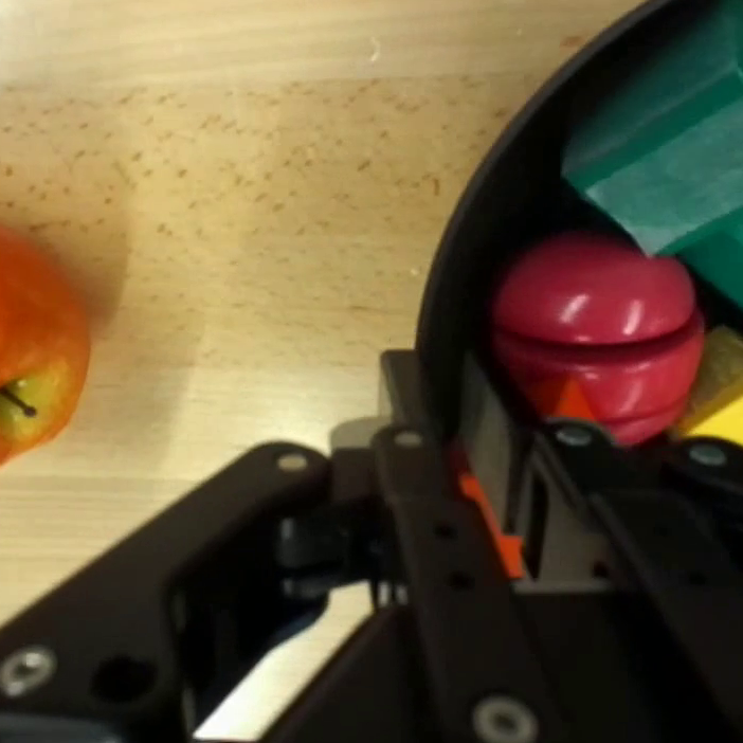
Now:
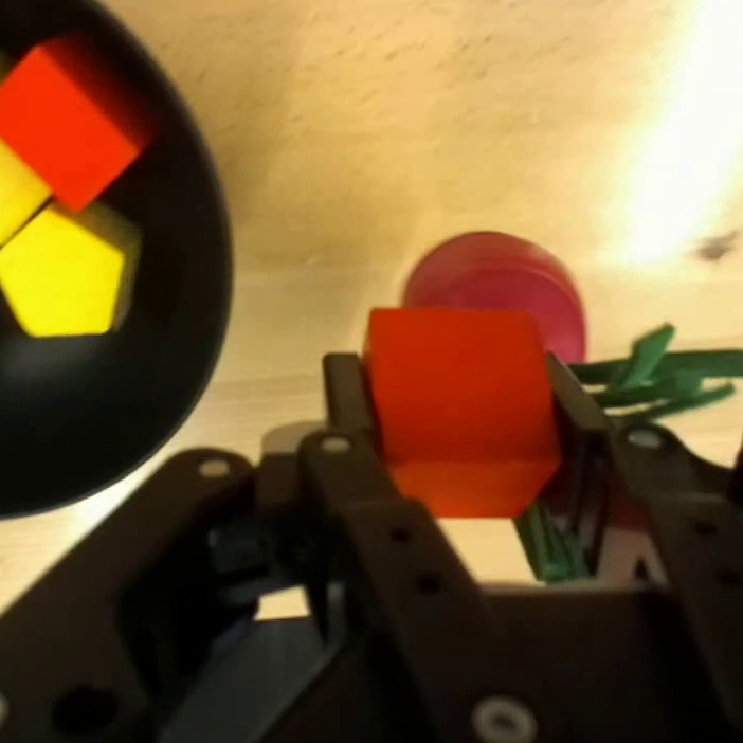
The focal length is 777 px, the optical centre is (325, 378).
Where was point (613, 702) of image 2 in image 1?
on the gripper
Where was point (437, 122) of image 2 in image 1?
out of view
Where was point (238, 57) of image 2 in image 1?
out of view
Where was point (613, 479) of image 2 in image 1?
on the gripper
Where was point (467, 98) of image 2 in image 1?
out of view
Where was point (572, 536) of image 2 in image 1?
on the gripper
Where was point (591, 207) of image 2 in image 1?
out of view
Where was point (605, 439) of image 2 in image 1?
on the gripper
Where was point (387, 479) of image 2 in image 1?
on the gripper
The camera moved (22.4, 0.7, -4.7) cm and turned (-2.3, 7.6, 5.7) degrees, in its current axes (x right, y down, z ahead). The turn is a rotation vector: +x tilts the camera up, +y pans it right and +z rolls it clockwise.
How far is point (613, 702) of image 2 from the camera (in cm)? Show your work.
Match in image 1: it moves with the camera, so can't triangulate
Depth by eye ≈ 7.8 cm
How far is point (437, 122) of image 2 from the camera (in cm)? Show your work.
Match in image 1: out of view, so can't triangulate
Depth by eye ≈ 27.4 cm
